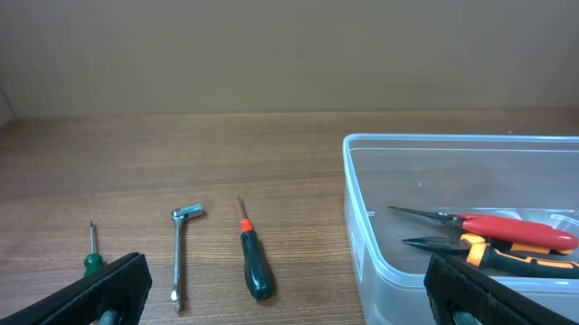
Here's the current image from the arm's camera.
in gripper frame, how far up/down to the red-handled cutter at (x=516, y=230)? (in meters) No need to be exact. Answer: For the arm to point straight at the red-handled cutter at (x=516, y=230), its up/down shift in the gripper frame is 0.12 m down.
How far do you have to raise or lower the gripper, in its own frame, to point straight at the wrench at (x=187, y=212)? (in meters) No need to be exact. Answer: The TCP, moving up or down in gripper coordinates to center on the wrench at (x=187, y=212), needs to go 0.13 m down.
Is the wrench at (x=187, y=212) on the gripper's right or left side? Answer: Left, that's it.
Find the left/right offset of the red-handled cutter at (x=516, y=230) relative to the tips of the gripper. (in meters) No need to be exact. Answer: 0.23 m to the right, roughly.
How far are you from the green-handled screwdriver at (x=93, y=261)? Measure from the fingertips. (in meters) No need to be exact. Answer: 0.28 m, roughly.
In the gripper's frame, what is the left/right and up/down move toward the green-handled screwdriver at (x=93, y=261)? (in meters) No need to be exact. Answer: It's 0.19 m to the left and 0.14 m down.
